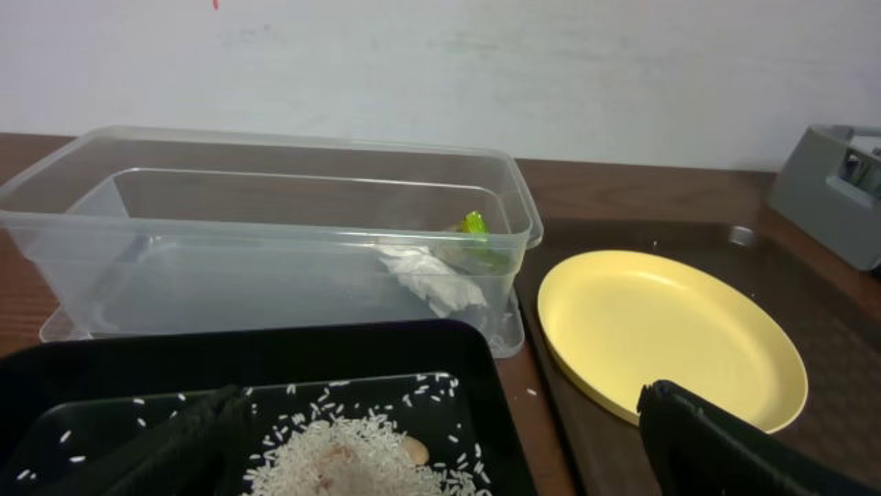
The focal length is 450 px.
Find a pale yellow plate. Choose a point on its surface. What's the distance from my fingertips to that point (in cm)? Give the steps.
Where the fingertips would meet: pixel (439, 407), depth ≈ 9.5 cm
Pale yellow plate: pixel (647, 323), depth ≈ 35.1 cm
Forward = object depth - fingertip depth = 35.1 - 9.5 = 25.6 cm
Right of the fingertips ≈ 16.1 cm
Down from the fingertips ≈ 2.5 cm
Total distance = √(forward² + right² + down²) = √(25.6² + 16.1² + 2.5²) = 30.3 cm
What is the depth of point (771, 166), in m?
0.64
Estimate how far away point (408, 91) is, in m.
0.55
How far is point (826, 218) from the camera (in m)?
0.48
